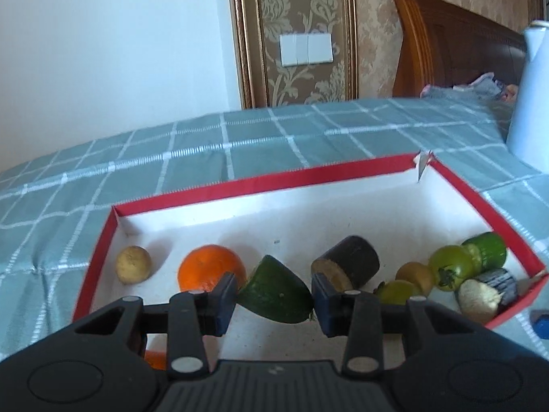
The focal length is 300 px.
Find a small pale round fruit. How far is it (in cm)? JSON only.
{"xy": [134, 264], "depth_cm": 20.0}
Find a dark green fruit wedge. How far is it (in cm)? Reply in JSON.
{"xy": [274, 291], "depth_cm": 13.0}
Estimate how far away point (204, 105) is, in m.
0.809
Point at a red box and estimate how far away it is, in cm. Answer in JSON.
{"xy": [243, 187], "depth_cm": 26.8}
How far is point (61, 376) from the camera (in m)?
0.045
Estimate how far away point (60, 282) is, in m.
0.213
